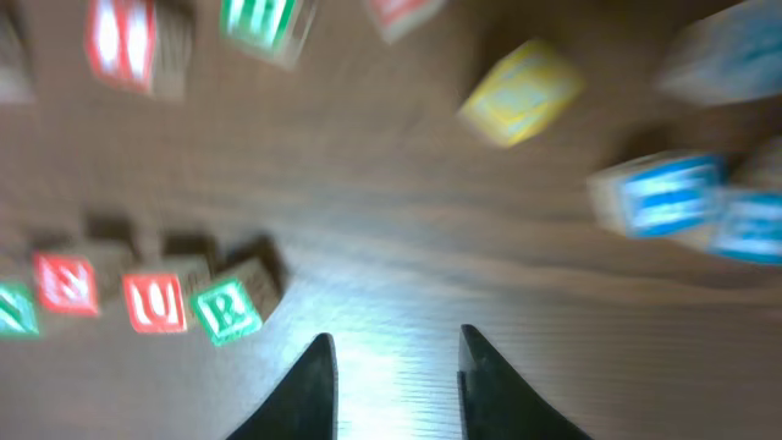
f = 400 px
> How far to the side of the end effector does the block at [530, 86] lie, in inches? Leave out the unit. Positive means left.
-2.4
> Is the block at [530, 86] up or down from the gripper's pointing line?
up
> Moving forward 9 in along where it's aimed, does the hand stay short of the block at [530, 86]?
Nope.
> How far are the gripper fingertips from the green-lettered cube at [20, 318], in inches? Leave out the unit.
9.0
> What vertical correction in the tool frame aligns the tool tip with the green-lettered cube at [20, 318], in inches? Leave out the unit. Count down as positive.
2.6
